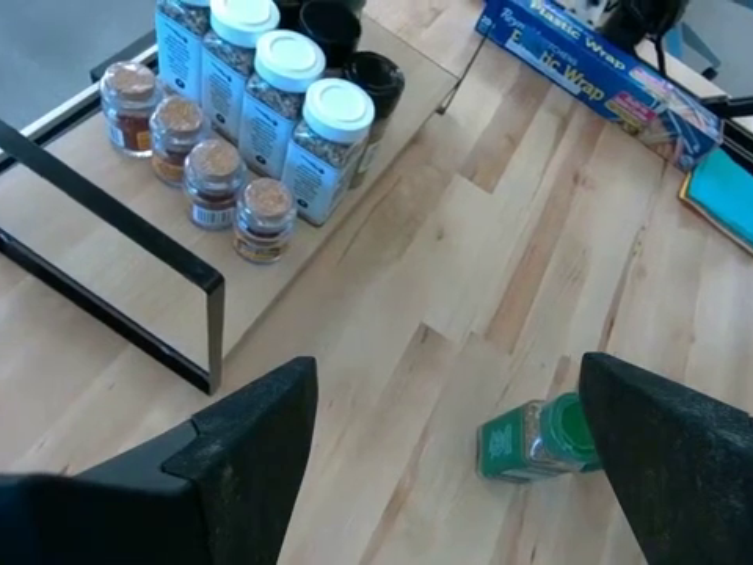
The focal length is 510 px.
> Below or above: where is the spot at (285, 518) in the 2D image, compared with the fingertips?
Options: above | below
below
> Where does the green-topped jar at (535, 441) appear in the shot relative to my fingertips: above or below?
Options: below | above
below
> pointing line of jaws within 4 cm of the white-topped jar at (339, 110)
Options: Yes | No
No
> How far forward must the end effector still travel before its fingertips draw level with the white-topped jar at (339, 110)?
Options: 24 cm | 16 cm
24 cm
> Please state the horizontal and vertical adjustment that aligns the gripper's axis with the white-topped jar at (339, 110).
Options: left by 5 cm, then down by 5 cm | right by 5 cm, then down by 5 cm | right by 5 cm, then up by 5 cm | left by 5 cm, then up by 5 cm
left by 5 cm, then up by 5 cm
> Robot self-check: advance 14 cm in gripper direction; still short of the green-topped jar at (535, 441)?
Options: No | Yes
Yes
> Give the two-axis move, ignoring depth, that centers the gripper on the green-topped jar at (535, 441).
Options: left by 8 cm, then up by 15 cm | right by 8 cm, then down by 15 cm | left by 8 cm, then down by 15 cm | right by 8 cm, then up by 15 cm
right by 8 cm, then down by 15 cm
